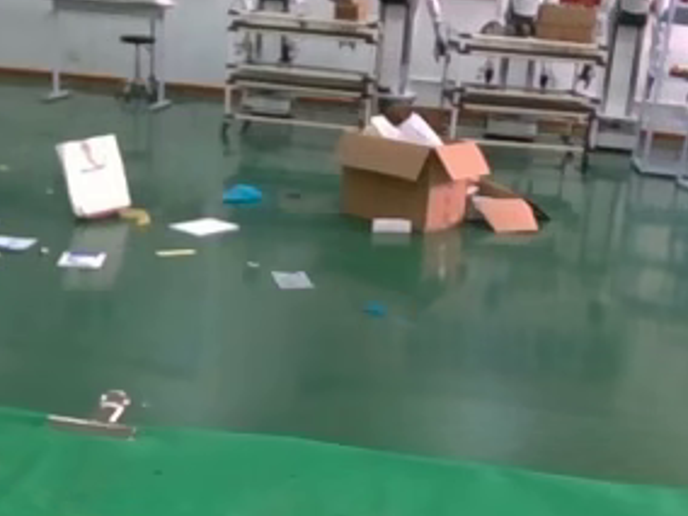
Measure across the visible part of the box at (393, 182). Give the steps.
True size ≈ 56.5 cm
Opposite edges: (343, 178), (466, 188)
Size in the image = √((466 − 343)² + (188 − 178)²) = 123 px
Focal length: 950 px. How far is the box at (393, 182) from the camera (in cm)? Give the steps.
Distance from the camera = focal length × true size / size in the image = 950 × 56.5 / 123 = 436.4 cm
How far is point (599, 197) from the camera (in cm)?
501.0
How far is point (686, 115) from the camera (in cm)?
508.2
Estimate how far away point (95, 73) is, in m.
5.513
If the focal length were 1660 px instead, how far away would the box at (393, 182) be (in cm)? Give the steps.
Distance from the camera = focal length × true size / size in the image = 1660 × 56.5 / 123 = 762.5 cm
